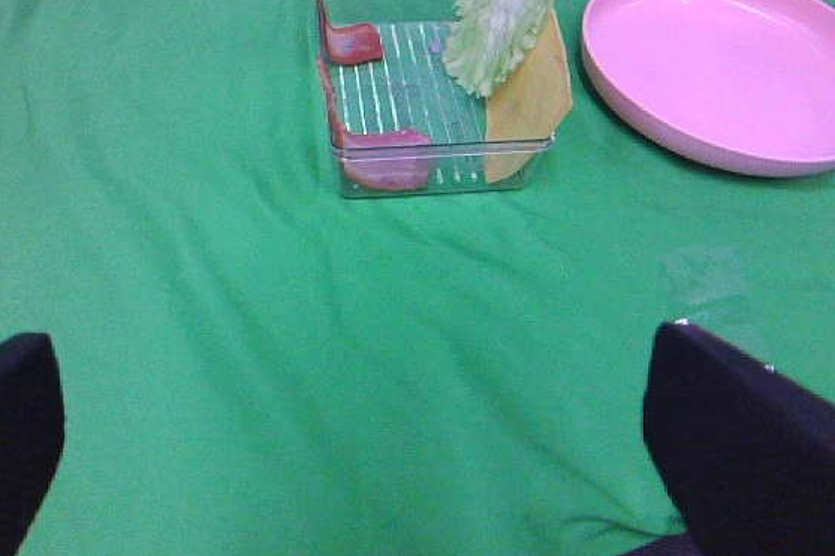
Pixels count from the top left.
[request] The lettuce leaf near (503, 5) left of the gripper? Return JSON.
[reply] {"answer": false}
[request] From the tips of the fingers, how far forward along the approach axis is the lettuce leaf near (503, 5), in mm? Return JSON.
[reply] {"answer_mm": 415}
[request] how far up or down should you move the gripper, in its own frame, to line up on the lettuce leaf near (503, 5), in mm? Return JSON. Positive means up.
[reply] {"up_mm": 8}
